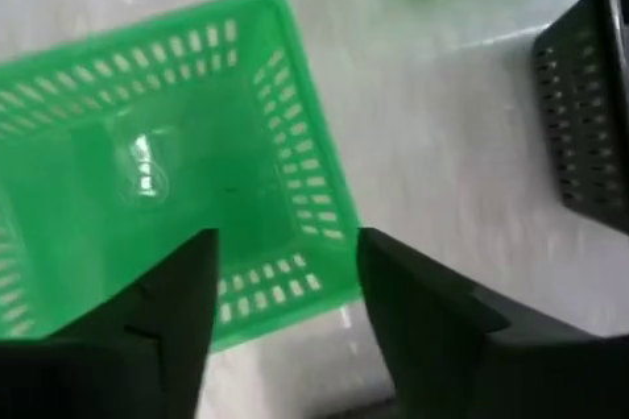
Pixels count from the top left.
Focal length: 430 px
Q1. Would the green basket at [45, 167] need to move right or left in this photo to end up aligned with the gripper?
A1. right

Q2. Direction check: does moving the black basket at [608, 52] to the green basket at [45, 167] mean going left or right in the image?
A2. left

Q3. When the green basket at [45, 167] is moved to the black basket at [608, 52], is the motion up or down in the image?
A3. up

